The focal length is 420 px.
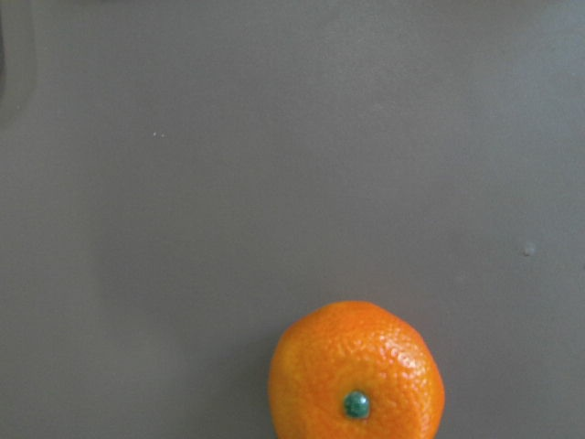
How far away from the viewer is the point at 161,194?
231 mm

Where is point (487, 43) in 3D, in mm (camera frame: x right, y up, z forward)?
(100, 90, 218)

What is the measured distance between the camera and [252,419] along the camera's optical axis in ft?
0.69

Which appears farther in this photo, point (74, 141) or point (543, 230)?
point (74, 141)

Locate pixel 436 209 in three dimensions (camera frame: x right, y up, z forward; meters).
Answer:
(0.072, 0.004, 0.212)

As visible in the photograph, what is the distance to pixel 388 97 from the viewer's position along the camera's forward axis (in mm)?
221

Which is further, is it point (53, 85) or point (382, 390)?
point (53, 85)

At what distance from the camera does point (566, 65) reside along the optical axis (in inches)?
8.35

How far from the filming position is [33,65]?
25.0cm

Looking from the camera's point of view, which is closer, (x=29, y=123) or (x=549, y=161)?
(x=549, y=161)

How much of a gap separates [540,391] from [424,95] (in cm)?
15.4

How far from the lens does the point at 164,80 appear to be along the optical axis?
0.24 meters

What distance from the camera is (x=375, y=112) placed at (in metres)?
0.22

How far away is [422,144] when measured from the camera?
0.22 metres

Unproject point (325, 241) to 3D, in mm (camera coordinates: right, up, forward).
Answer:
(17, -12, 217)

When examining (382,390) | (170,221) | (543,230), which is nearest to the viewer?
(382,390)

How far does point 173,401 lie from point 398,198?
0.15 meters

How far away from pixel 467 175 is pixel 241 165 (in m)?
0.12

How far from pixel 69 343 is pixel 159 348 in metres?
0.05

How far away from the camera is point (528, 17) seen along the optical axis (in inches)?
8.55

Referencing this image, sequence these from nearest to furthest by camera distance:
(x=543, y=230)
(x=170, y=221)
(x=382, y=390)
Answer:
(x=382, y=390) < (x=543, y=230) < (x=170, y=221)

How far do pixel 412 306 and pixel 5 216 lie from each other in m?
0.23

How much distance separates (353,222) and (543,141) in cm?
10.2
